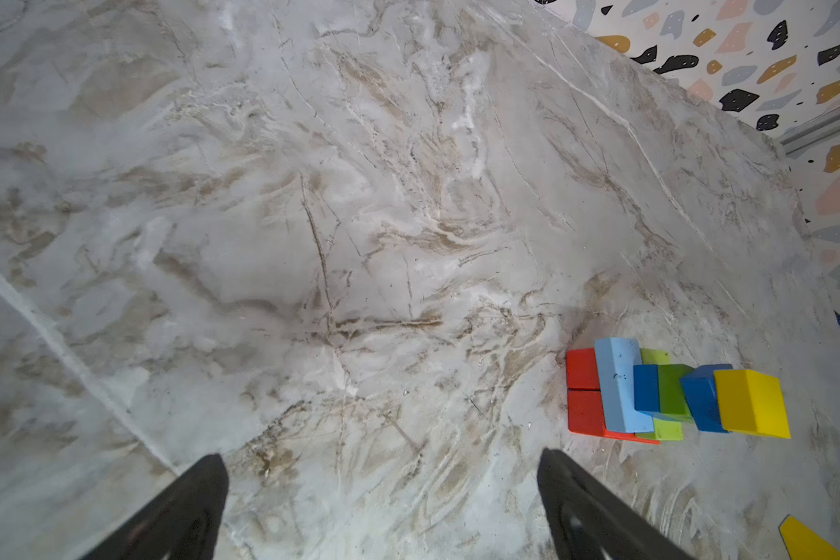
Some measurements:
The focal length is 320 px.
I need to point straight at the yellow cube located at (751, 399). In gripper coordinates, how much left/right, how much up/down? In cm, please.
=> Go 19.6 centimeters right and 3.4 centimeters down.
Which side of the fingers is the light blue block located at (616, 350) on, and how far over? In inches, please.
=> Maybe 6.7 inches right.
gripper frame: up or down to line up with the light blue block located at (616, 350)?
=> Move the gripper down.
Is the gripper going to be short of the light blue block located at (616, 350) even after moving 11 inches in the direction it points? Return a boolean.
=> false
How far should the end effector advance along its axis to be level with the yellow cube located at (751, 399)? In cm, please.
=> 6.3 centimeters in the pointing direction.
